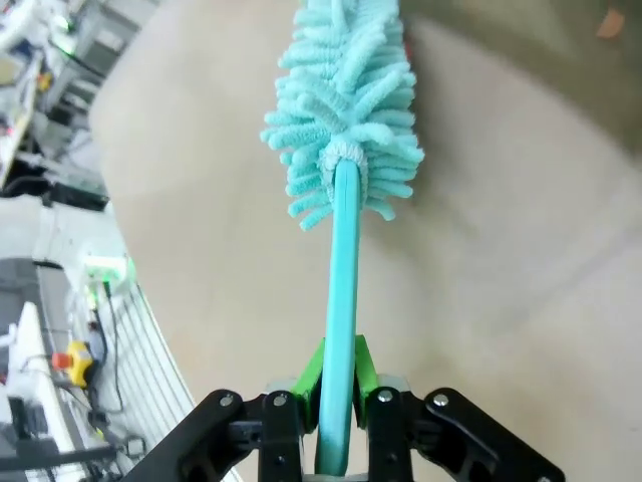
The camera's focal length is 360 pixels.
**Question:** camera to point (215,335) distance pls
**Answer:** 0.332m

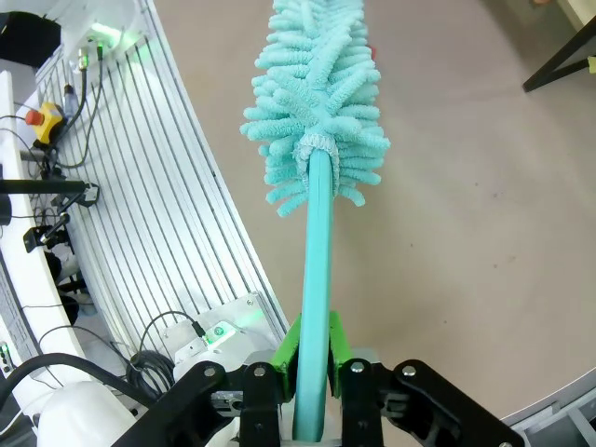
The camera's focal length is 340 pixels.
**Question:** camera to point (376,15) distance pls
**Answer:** 0.353m

